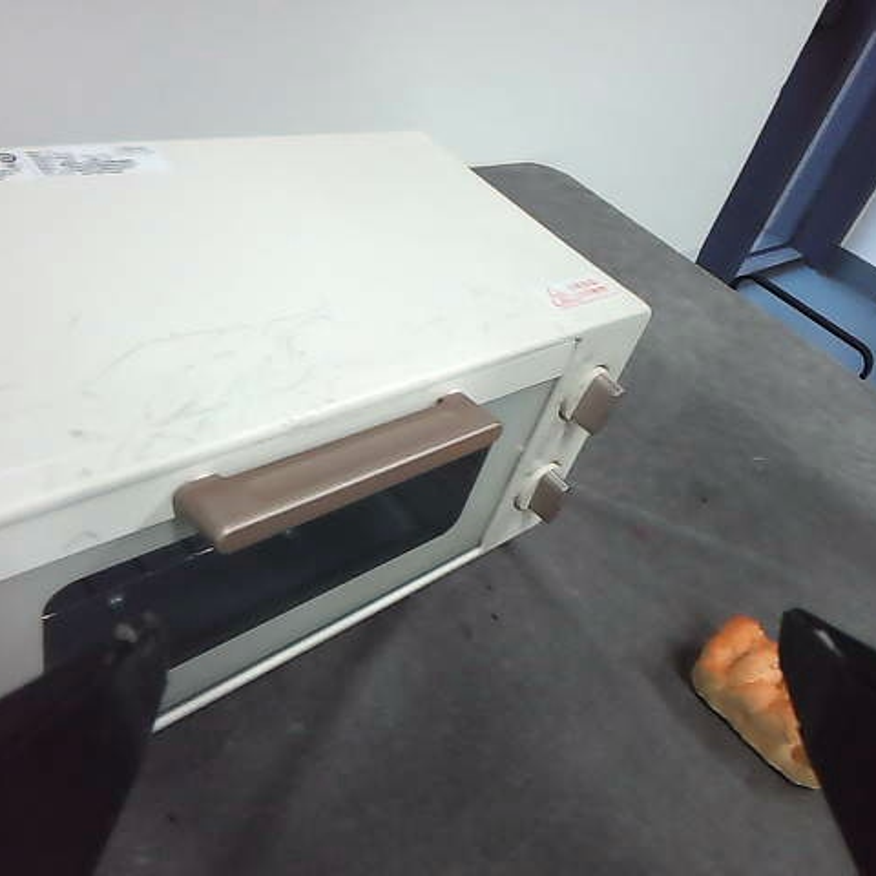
Query: Which way is the handle from the fingertips, left or right, and how far?
Result: 2.0 inches to the left
Query: pointing at the bread: required horizontal and vertical move
Result: 6.5 inches to the right, then 9.5 inches down
Query: If the end effector travels 10 inches straight along where it's pointed, does it stop short of the handle? (yes/no)
Result: no
Query: How far away from the viewer does the bread sit?
Result: 19.3 inches
